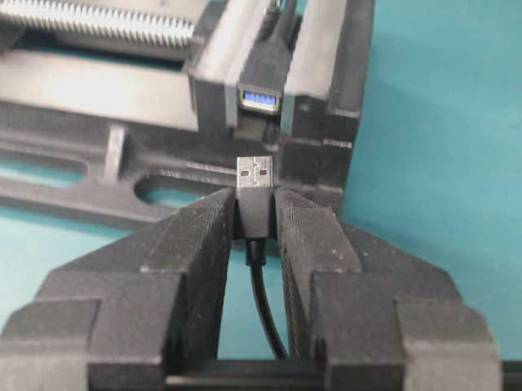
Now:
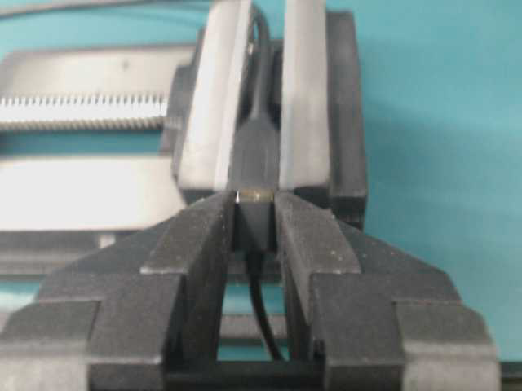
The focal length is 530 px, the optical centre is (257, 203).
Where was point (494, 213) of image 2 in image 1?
[471, 183]
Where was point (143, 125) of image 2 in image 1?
[170, 42]
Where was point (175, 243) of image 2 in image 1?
on the gripper
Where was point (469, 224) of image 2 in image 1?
[447, 187]
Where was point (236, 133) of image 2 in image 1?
[254, 48]
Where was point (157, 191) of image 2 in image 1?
[170, 99]
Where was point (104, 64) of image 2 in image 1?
out of view
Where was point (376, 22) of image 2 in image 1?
[394, 22]
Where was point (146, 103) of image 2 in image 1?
[176, 24]
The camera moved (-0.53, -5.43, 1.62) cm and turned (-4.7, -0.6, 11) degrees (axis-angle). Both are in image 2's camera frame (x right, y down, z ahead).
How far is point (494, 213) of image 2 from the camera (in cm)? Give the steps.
In image 1: (471, 183)
Lens distortion: small
Corrected for the turn = (471, 183) rotated by (4.7, 0.6, -11) degrees = (467, 98)
Parallax in y = 98 − 213 = -115 px
Pixels from centre = 98 − 203 = -105 px
Depth = (focal length × move down − pixels from centre × move ahead) ÷ parallax = (530 × (-5.43) − (-105) × 1.62) ÷ (-115) = (-2877.9 − (-170.1)) ÷ (-115) = -2707.8 ÷ (-115) = 23.5 cm
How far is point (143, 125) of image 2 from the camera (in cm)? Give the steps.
In image 1: (170, 42)
Lens distortion: small
Corrected for the turn = (170, 42) rotated by (4.7, 0.6, -11) degrees = (139, 14)
Parallax in y = 14 − 125 = -111 px
Pixels from centre = 14 − 203 = -189 px
Depth = (focal length × move down − pixels from centre × move ahead) ÷ parallax = (530 × (-5.43) − (-189) × 1.62) ÷ (-111) = (-2877.9 − (-306.18)) ÷ (-111) = -2571.72 ÷ (-111) = 23.2 cm
